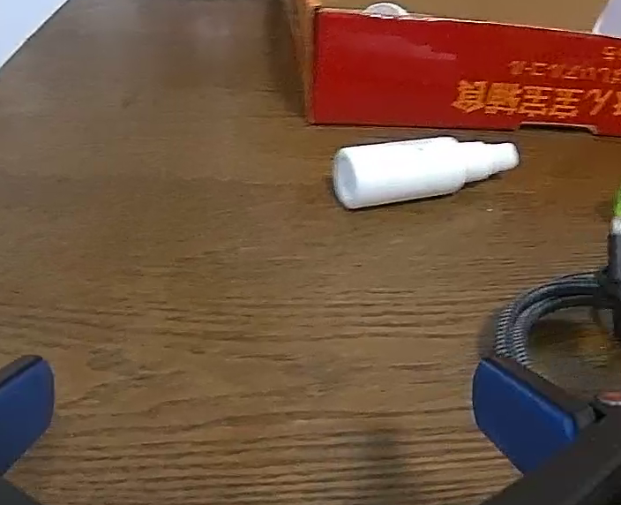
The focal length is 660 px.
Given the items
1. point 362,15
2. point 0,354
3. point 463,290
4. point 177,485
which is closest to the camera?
point 177,485

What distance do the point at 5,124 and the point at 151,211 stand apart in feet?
0.455

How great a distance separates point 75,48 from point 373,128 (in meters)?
0.253

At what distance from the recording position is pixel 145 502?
0.182m

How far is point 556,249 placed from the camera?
0.987 ft

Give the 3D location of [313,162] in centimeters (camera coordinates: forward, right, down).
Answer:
(35.0, 0.2, -4.8)

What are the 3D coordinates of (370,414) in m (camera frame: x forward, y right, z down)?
(0.217, 0.021, 0.055)

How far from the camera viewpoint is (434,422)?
0.215 m

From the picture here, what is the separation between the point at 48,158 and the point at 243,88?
0.475ft

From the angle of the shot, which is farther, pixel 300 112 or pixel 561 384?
pixel 300 112

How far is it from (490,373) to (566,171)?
0.264m

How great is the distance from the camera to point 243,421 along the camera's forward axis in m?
0.211

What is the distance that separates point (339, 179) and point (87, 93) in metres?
0.198

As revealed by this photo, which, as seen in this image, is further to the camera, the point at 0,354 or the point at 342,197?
the point at 342,197

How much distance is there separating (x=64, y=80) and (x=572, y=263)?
13.52 inches

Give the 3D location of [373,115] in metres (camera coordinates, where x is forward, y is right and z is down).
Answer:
(0.384, 0.038, -0.081)

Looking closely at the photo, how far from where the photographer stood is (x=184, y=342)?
0.780 ft

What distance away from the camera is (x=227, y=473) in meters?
0.194

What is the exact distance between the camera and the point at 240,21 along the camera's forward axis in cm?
54.5

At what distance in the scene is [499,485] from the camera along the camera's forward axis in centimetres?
19.5

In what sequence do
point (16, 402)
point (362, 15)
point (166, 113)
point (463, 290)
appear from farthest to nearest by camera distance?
point (166, 113)
point (362, 15)
point (463, 290)
point (16, 402)

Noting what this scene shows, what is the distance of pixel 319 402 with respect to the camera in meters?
0.220

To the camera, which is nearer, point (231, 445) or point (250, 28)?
point (231, 445)
